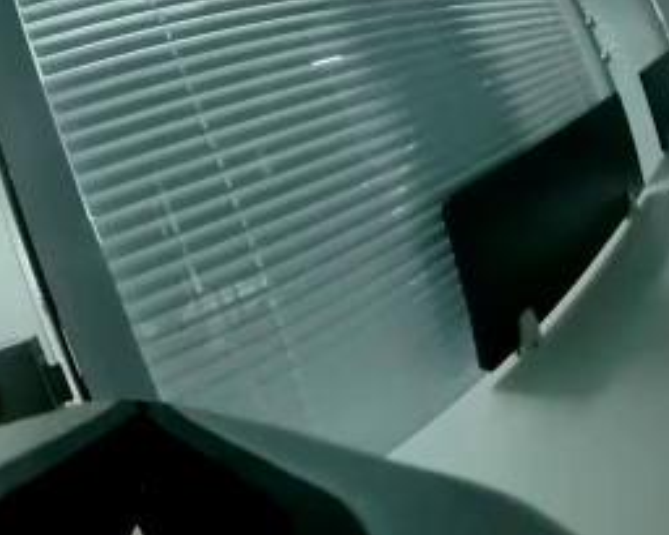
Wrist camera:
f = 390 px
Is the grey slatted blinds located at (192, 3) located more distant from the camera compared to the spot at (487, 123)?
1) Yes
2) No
2

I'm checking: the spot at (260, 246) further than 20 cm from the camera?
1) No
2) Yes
2

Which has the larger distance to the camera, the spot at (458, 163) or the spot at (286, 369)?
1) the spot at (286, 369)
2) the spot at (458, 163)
2

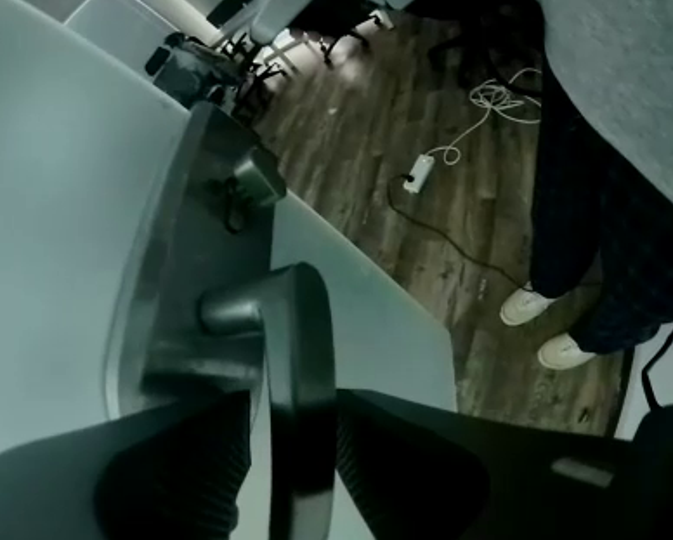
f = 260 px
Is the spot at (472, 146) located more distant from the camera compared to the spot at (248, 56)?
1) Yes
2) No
2

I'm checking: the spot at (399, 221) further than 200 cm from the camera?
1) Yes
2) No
2

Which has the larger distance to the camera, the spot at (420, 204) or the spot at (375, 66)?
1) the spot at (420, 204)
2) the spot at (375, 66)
2

